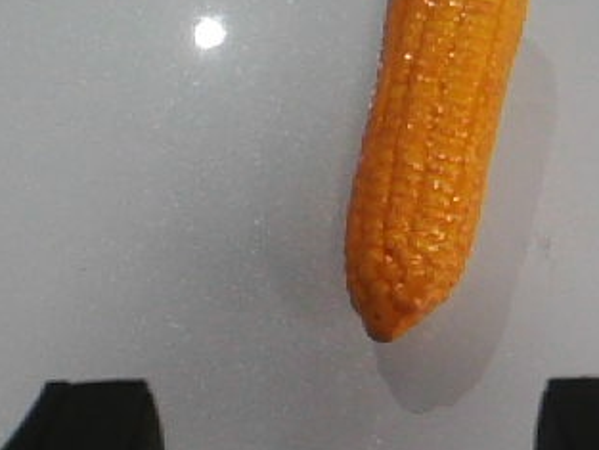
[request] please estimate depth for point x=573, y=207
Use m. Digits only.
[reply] 0.304
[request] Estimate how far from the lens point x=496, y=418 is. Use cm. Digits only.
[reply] 28.5
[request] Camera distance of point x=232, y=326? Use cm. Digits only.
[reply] 30.4
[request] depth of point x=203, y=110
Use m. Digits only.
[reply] 0.331
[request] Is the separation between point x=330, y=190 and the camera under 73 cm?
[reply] Yep
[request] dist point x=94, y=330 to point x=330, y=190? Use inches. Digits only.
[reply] 3.5
